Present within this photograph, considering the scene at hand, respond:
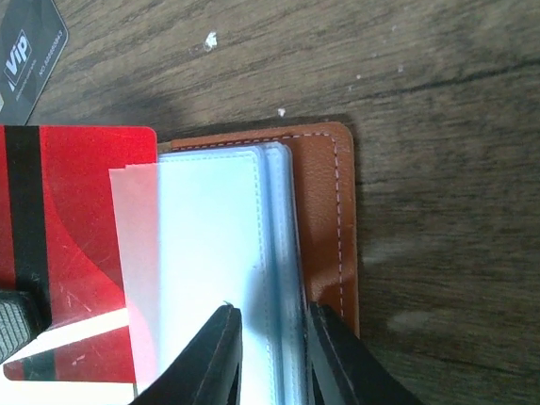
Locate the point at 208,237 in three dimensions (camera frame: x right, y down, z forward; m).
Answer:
(-0.017, 0.010, 0.104)

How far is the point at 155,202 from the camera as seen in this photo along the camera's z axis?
11.1 cm

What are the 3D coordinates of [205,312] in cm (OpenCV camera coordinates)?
(-1.9, 3.2, 10.8)

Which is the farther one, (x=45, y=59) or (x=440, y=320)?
(x=45, y=59)

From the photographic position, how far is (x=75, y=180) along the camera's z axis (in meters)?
0.113

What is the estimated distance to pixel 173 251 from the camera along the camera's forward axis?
4.33 inches

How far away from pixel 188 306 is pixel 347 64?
81 mm

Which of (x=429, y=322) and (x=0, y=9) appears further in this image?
(x=0, y=9)

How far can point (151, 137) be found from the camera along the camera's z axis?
0.368 feet

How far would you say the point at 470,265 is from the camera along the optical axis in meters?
0.079

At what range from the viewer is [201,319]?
10.9cm

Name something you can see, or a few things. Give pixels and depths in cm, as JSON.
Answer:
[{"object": "card holder", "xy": [329, 205], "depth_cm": 9.2}, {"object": "red card", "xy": [73, 205], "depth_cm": 11.5}, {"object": "black card", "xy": [27, 48], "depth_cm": 17.9}]

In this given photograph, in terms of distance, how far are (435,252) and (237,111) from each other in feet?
0.220

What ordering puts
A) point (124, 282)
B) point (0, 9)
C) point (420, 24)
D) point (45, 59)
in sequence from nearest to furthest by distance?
point (420, 24) < point (124, 282) < point (45, 59) < point (0, 9)

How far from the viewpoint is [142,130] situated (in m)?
0.112

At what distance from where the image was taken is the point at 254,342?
3.97 inches

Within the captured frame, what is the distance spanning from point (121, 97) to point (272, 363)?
0.111m

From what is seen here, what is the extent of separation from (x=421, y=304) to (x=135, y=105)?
11.7 cm
